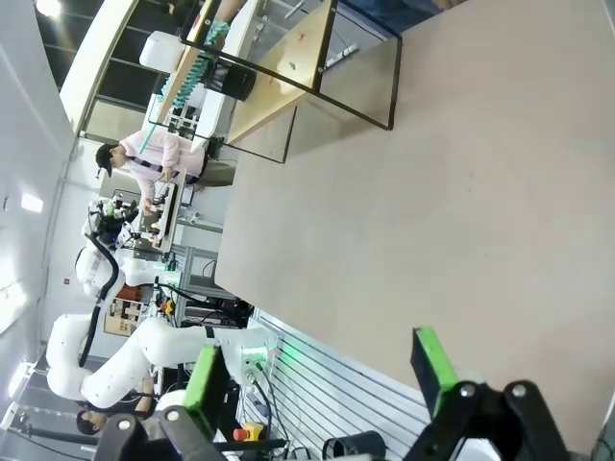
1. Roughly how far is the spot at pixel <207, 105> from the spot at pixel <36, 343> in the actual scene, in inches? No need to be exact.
207 in.
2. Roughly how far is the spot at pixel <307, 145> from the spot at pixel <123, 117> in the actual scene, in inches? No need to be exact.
233 in.
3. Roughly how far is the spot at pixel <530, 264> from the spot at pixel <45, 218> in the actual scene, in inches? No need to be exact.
228 in.
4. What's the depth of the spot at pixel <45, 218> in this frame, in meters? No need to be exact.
4.22 m.
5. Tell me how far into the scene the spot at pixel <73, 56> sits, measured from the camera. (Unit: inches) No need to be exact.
170 in.
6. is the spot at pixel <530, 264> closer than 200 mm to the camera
No.
